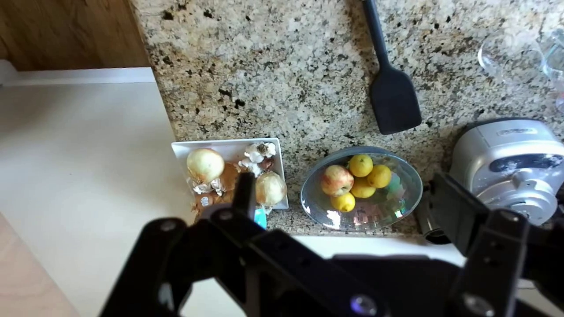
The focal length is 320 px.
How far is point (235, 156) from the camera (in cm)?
84.0
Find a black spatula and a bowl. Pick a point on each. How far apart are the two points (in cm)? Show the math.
Black spatula: pixel (394, 102), depth ≈ 71.8 cm
Bowl: pixel (380, 209), depth ≈ 83.9 cm
Gap in the image plane ≈ 25.7 cm
Depth gap = 83.9 − 71.8 = 12.1 cm
Total distance = √(gap in the image plane² + depth gap²) = √(25.7² + 12.1²) = 28.4 cm
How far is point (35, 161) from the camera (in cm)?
125.7
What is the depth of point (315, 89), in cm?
72.3
